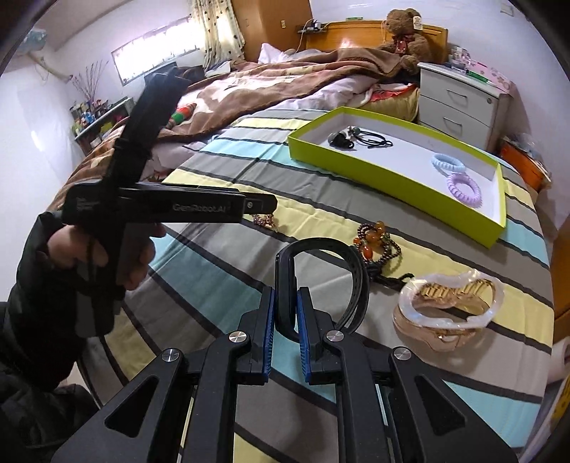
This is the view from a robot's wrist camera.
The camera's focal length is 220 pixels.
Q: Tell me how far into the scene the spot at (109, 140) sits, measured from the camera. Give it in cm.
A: 86.4
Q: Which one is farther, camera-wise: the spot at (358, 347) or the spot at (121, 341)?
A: spot at (121, 341)
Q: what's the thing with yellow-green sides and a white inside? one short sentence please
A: it's a shallow open box.
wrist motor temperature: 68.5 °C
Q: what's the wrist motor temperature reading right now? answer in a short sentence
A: the wrist motor is at 68.5 °c.
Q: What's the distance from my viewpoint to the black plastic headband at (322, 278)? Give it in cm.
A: 17.4
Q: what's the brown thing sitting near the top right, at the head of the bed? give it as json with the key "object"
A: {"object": "teddy bear"}
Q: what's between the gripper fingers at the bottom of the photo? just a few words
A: a black headband or hair band
